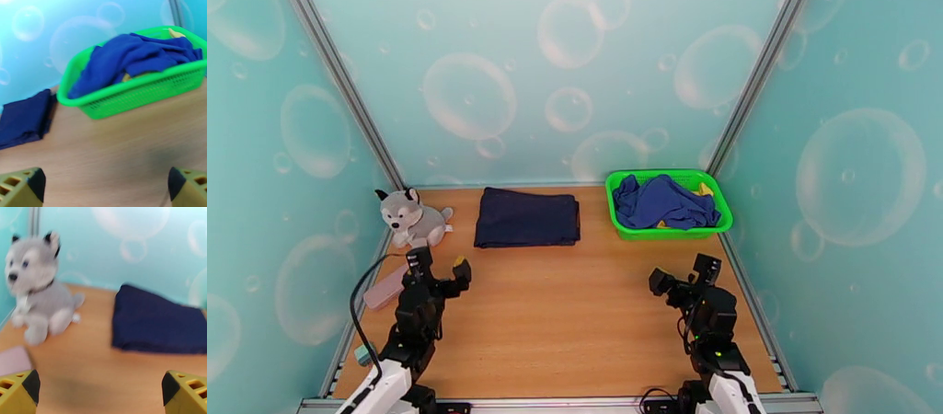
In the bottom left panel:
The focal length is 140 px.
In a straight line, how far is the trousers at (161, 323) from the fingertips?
approx 0.309 meters

